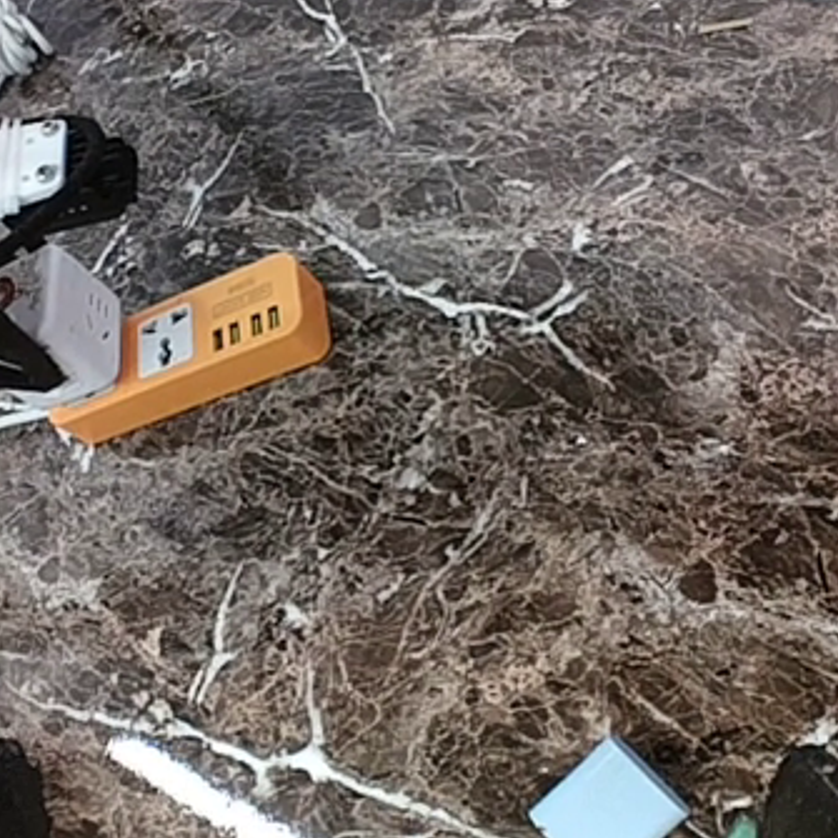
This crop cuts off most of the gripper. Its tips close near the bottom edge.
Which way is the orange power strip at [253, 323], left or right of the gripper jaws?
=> left
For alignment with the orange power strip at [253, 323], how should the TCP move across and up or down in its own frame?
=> left 74 millimetres and down 68 millimetres
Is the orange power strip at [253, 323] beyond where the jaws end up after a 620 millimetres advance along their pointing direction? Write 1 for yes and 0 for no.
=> 0
